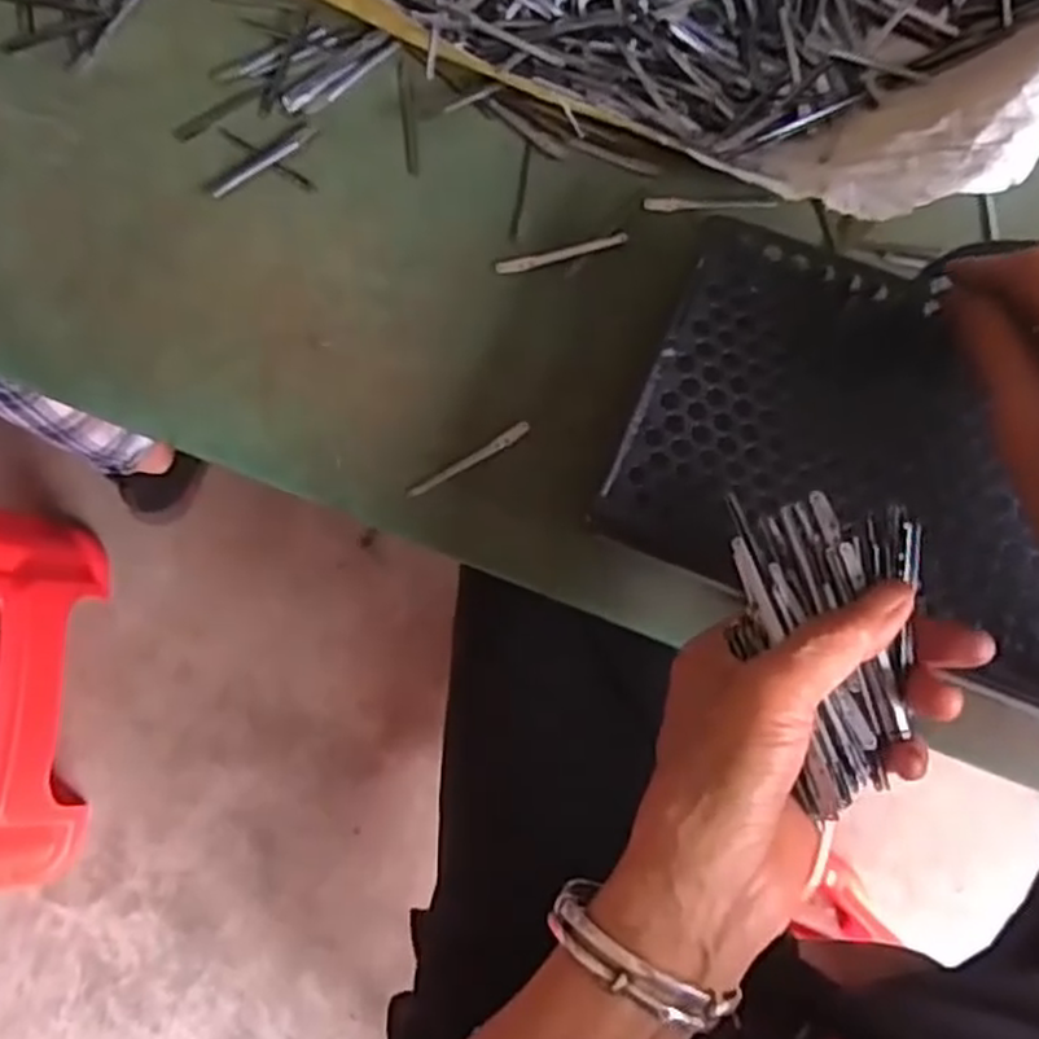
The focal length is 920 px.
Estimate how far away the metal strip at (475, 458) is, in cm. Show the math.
Opposite edges: (409, 497), (529, 423)
Actual span: about 6.9 cm
Span in the image = sqrt((529 - 409)^2 + (497 - 423)^2) = 141 px
Depth = focal length * actual span / span in the image = 920 * 6.9 / 141 = 45.0 cm
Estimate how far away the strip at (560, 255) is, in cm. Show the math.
Opposite edges: (495, 270), (628, 238)
Actual span: about 7.0 cm
Span in the image = sqrt((628 - 495)^2 + (270 - 238)^2) = 137 px
Depth = focal length * actual span / span in the image = 920 * 7.0 / 137 = 47.0 cm
